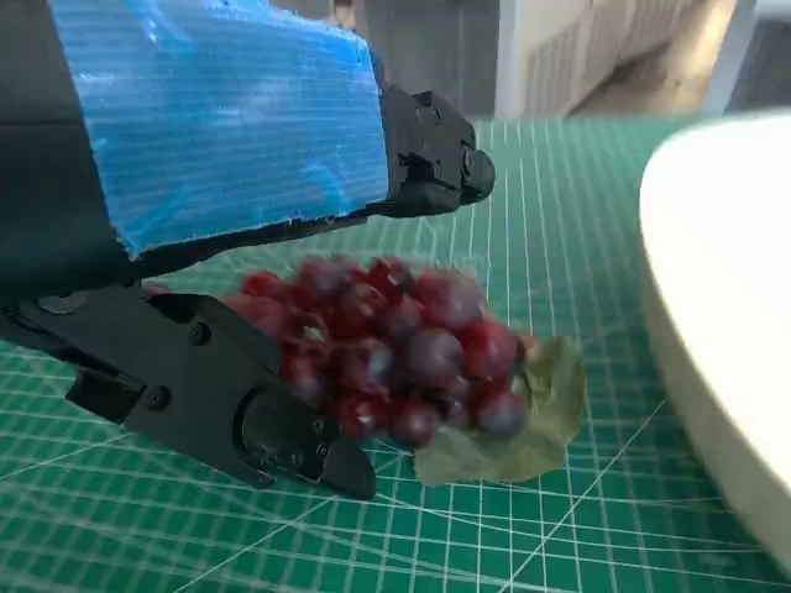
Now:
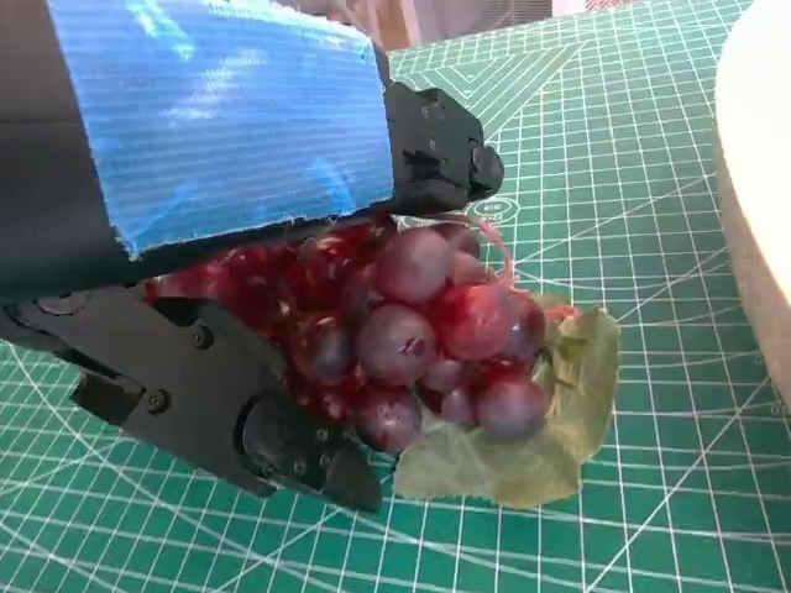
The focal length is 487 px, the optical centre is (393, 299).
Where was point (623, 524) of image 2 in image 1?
[569, 495]
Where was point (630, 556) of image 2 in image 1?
[574, 516]
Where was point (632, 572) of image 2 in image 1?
[575, 527]
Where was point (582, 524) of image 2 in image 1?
[541, 495]
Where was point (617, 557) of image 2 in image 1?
[565, 517]
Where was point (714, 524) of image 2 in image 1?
[631, 495]
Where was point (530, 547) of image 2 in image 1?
[505, 512]
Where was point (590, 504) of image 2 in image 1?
[547, 482]
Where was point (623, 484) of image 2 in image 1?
[569, 469]
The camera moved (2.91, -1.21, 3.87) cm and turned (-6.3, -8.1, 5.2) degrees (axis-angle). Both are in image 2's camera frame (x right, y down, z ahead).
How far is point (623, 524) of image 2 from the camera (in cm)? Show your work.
Same point in image 1: (569, 495)
Lens distortion: small
Corrected for the turn = (569, 495) rotated by (6.3, 8.1, -5.2) degrees = (659, 426)
Parallax in y = 426 - 524 = -98 px
Pixels from centre = 426 - 299 = 127 px
Depth = (focal length × move down - pixels from centre × move ahead) / parallax = (487 × (-1.21) - 127 × 3.87) / (-98) = (-589.27 - 491.49) / (-98) = -1080.76 / (-98) = 11.0 cm
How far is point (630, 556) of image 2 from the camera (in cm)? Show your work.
Same point in image 1: (574, 516)
Lens distortion: small
Corrected for the turn = (574, 516) rotated by (6.3, 8.1, -5.2) degrees = (665, 446)
Parallax in y = 446 - 556 = -110 px
Pixels from centre = 446 - 299 = 147 px
Depth = (focal length × move down - pixels from centre × move ahead) / parallax = (487 × (-1.21) - 147 × 3.87) / (-110) = (-589.27 - 568.89) / (-110) = -1158.16 / (-110) = 10.5 cm
